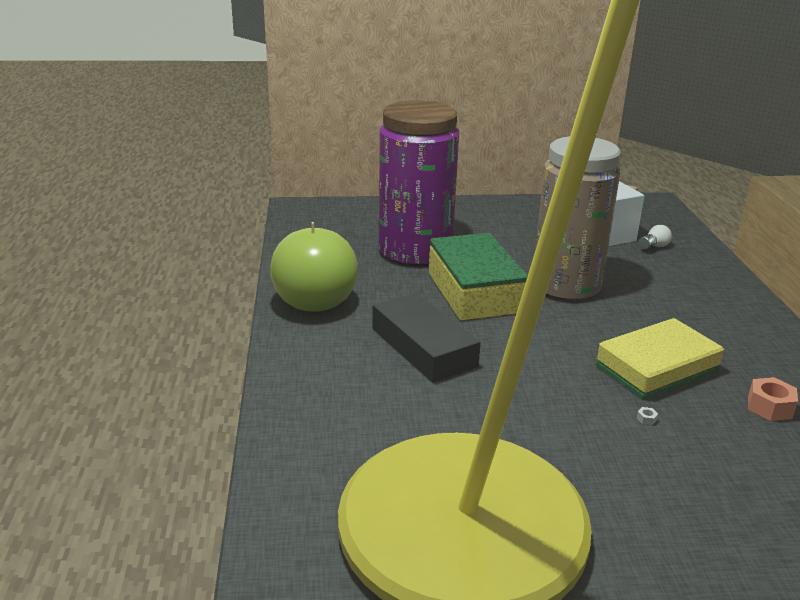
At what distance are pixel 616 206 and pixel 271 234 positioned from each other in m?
0.38

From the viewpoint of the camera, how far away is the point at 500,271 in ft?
2.44

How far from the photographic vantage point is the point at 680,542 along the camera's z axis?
1.678 ft

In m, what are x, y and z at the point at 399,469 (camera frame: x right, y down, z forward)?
(0.000, 0.112, 0.539)

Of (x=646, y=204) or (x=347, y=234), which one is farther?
(x=646, y=204)

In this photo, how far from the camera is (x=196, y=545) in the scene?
157.0cm

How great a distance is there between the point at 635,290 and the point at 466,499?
382mm

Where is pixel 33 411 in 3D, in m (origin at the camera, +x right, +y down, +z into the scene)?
(-0.868, 0.264, 1.924)

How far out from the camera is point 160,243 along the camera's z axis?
2.74 meters

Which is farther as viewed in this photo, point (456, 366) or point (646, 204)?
point (646, 204)

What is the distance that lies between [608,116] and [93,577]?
1.21 meters

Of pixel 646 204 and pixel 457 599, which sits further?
pixel 646 204

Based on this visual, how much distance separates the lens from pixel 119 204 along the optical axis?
301.9 centimetres

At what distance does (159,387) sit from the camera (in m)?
2.02

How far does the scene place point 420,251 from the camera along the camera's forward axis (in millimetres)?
824

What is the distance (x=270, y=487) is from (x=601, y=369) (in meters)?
0.29

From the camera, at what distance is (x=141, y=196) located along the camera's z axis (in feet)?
10.14
